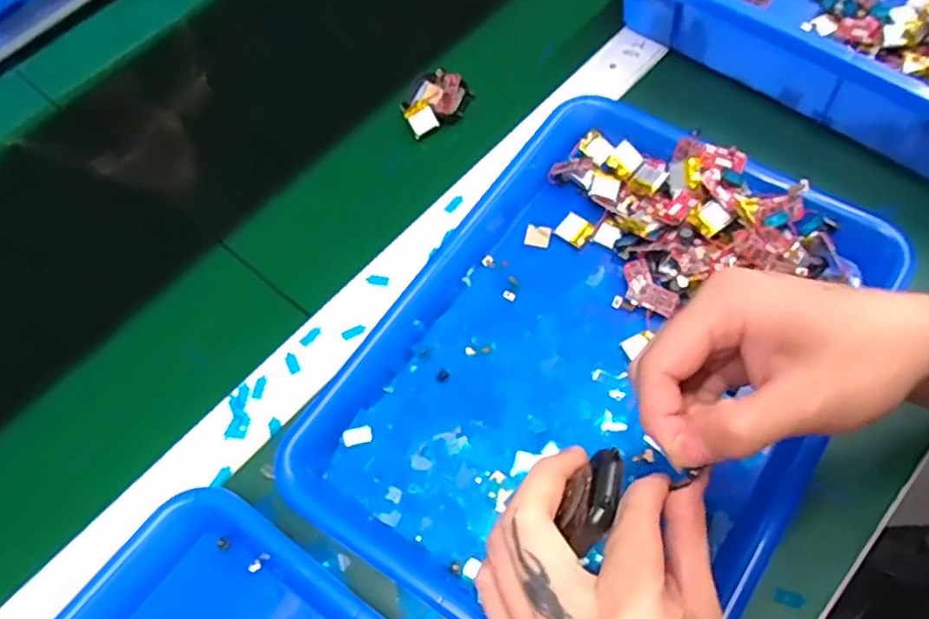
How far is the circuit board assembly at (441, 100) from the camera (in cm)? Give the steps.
Edge pixels: (403, 119), (468, 86)
Actual span ≈ 5.4 cm
Apparent span = √((468 − 403)² + (119 − 86)²) = 73 px
Focal length ≈ 640 px
Depth = focal length × actual span ÷ apparent span = 640 × 5.4 ÷ 73 = 47.3 cm
